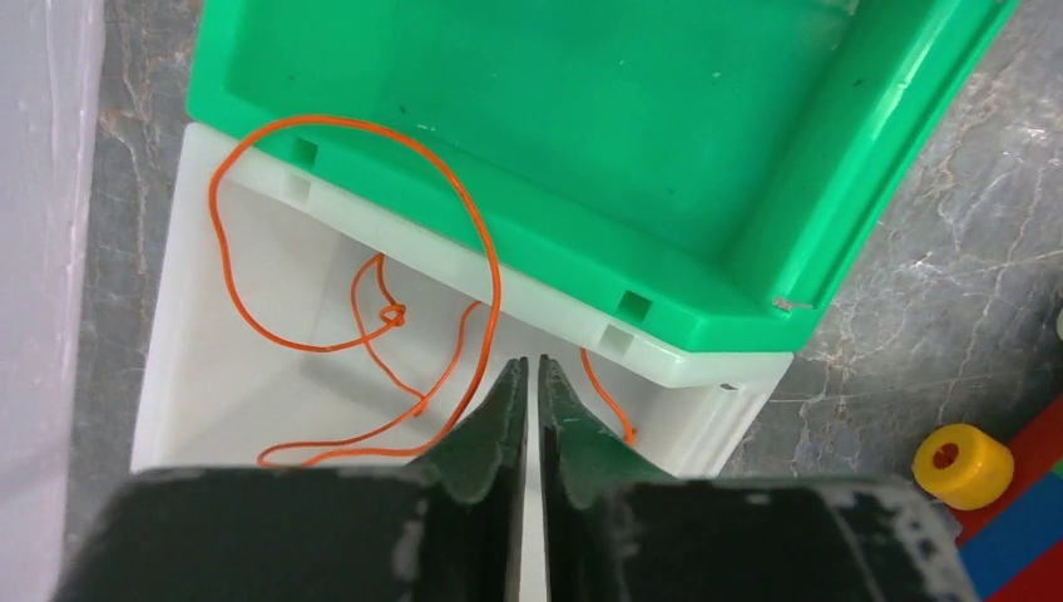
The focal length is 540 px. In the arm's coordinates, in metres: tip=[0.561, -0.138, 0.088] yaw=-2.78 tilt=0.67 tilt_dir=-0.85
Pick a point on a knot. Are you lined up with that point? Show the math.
Knot: pixel (392, 314)
Where the gripper would land, going straight down: (579, 309)
Error right in the picture: about -0.078 m
Error up in the picture: about -0.006 m
Picture right, in the arm's axes = (cos(yaw), sin(yaw)) = (cos(-2.78), sin(-2.78)) = (-0.935, -0.354)
Picture up, in the arm's axes = (-sin(yaw), cos(yaw)) = (0.354, -0.935)
Move = error right * picture right + error up * picture up = -0.078 * (-0.935, -0.354) + (-0.006) * (0.354, -0.935) = (0.071, 0.033) m
Target = tip + move = (0.561, -0.138) + (0.071, 0.033) = (0.632, -0.105) m
Distance to move = sqrt(0.071^2 + 0.033^2) = 0.078 m
Lined up (within 0.02 m)? 0.078 >= 0.02, so no
